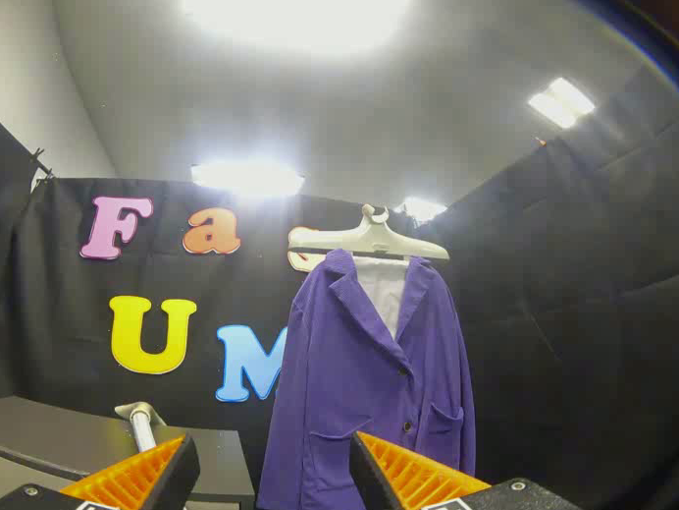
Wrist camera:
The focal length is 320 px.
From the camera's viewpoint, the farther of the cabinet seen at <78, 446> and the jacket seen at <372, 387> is the jacket.
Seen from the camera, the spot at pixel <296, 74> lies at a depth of 193.8 cm.
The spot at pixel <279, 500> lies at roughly 41.4 cm from the camera.
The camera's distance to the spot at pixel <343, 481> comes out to 44.0 cm.
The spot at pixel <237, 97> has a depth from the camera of 206.9 cm.
